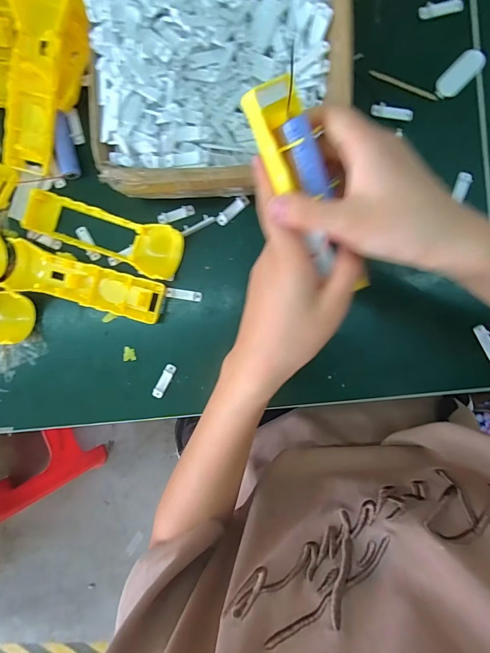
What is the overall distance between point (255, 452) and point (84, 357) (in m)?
0.23

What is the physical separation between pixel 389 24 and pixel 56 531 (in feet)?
4.98

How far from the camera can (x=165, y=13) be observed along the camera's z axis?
0.28 metres

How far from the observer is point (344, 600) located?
8.20 inches

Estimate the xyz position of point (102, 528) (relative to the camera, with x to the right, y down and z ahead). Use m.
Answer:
(-0.482, 0.683, 1.197)

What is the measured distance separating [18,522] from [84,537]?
0.25 meters

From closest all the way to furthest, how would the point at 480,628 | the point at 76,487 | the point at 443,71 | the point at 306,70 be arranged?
the point at 480,628 < the point at 306,70 < the point at 443,71 < the point at 76,487

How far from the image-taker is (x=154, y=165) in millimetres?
294

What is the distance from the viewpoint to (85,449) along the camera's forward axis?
111.8cm

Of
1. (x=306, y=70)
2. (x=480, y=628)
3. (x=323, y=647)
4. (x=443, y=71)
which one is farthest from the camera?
(x=443, y=71)

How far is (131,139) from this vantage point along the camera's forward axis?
29.4 cm

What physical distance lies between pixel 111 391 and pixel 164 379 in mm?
61

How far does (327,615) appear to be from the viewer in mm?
204

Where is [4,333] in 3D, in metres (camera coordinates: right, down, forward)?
(-0.246, 0.008, 0.362)

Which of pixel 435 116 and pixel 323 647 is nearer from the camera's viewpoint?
pixel 323 647

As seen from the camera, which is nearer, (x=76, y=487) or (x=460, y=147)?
(x=460, y=147)

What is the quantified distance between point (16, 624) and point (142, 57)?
172.7 centimetres

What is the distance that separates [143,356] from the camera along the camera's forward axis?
377 mm

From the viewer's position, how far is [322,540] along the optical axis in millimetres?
255

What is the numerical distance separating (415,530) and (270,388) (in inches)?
4.95

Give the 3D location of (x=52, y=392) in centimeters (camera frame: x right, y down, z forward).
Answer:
(-21.2, 7.3, 38.9)

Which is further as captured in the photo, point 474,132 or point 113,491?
point 113,491

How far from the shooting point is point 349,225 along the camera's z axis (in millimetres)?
207
